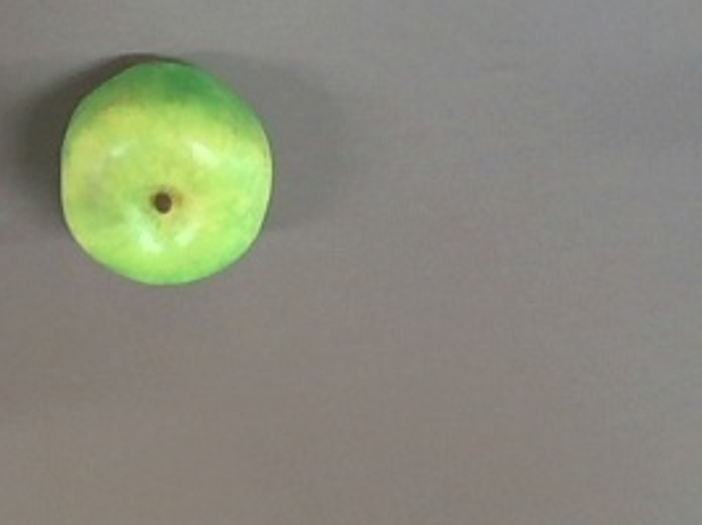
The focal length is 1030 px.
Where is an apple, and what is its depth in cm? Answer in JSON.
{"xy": [162, 151], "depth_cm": 35.2}
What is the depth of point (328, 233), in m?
0.45
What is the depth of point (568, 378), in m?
0.50
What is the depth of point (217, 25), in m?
0.40
